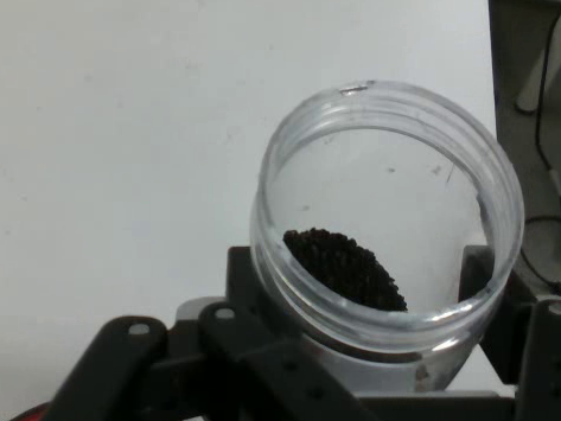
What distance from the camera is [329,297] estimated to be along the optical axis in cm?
15.6

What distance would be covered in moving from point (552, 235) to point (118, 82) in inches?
33.67

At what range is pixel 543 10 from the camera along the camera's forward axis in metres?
1.488

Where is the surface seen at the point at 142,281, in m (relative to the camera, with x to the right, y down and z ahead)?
(-0.098, 0.051, 0.506)

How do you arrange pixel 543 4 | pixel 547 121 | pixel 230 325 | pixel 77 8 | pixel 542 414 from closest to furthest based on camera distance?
pixel 542 414 < pixel 230 325 < pixel 77 8 < pixel 547 121 < pixel 543 4

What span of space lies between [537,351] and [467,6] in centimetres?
61.3

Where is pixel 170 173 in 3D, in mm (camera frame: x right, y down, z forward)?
(-86, -29, 556)

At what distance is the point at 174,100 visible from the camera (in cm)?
59.6

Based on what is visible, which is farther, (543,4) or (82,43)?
(543,4)

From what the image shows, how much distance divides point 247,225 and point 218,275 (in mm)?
47

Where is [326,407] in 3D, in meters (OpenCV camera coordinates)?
(0.007, 0.029, 0.107)

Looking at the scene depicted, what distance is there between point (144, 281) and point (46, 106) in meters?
0.181

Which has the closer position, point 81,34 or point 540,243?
point 81,34

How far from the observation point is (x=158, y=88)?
60.0 centimetres

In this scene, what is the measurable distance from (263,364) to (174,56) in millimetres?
534

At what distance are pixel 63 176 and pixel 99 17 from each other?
6.83 inches

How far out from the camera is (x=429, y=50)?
0.654 metres

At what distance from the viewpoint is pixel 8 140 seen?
558mm

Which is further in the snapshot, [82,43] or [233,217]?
[82,43]

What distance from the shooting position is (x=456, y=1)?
69.2 cm

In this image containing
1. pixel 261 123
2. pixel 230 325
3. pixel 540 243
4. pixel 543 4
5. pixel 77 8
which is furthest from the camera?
pixel 543 4

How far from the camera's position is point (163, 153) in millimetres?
566

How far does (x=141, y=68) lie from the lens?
0.610 meters
